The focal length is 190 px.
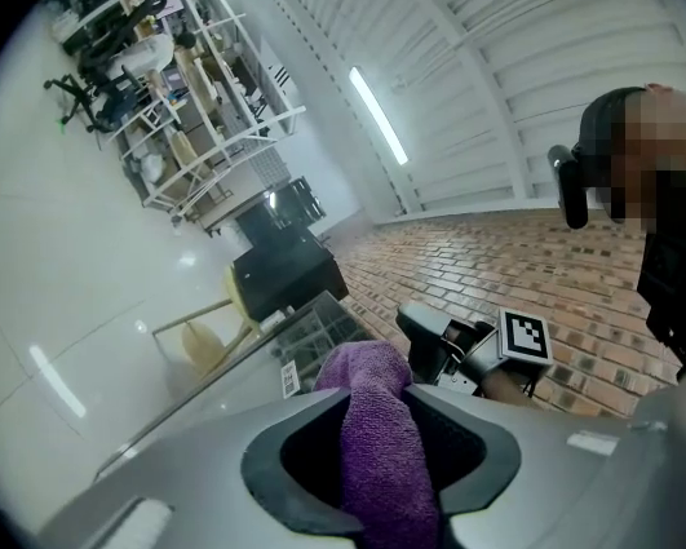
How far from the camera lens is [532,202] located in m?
1.008

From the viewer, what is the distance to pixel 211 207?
3019mm

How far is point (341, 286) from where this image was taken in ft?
3.730

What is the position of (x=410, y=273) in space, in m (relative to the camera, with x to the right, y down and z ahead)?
(0.417, -0.010, 1.162)

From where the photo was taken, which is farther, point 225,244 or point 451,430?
point 225,244

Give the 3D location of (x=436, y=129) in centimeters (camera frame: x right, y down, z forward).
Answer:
(94.1, -158.9, 167.8)

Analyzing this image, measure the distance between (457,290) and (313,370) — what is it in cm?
79.3

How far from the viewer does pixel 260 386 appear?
0.770ft

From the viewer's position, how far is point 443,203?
7.360 ft

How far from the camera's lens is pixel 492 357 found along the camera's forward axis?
145mm

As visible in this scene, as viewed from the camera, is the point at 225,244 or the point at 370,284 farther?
the point at 225,244

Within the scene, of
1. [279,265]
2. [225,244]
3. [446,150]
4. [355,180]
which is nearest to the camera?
[279,265]

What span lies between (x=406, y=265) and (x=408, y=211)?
176.7 cm

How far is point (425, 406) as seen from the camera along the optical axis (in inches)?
2.82

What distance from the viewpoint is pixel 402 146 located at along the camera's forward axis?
5.772ft

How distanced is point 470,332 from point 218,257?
3649 millimetres

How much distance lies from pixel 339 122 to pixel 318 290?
2.889 m
